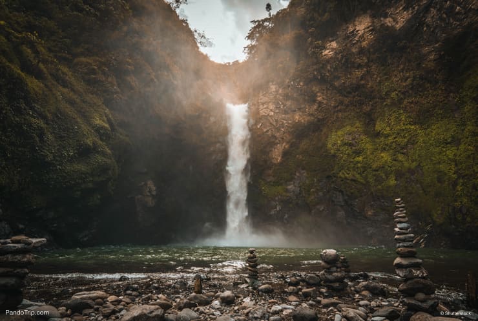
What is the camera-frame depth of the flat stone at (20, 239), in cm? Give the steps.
Edge pixels: (10, 239), (28, 238)
True size parallel to the image plane ≈ 33.9 cm
Size in pixels = sqrt((28 - 10)^2 + (239 - 238)^2) = 18 px
Focal length ≈ 240 px
Depth = focal length * true size / size in pixels = 240 * 33.9 / 18 = 452.0 cm
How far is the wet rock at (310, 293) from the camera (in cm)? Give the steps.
Edge pixels: (301, 293), (316, 292)
True size parallel to the image plane ≈ 40.6 cm
Size in pixels = sqrt((316 - 301)^2 + (293 - 292)^2) = 15 px
Depth = focal length * true size / size in pixels = 240 * 40.6 / 15 = 649.6 cm
